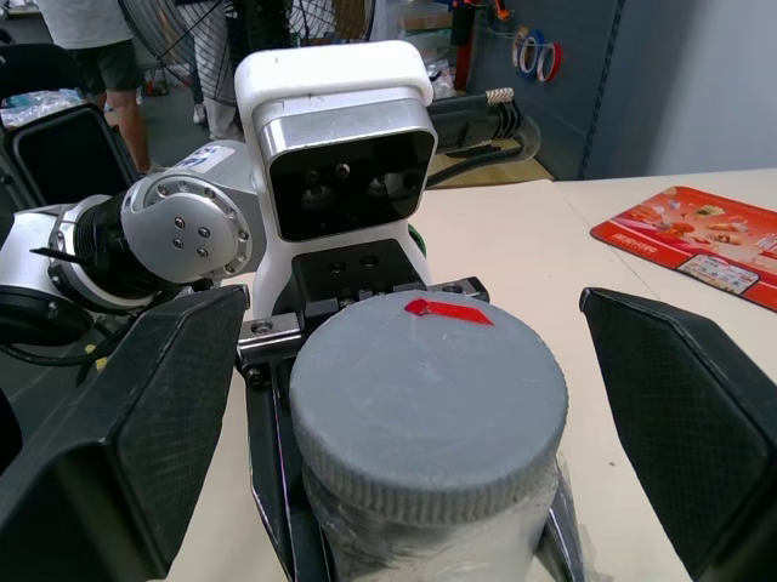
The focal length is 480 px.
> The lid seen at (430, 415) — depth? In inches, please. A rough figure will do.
3 in.
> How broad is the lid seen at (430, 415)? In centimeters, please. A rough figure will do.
4 cm.
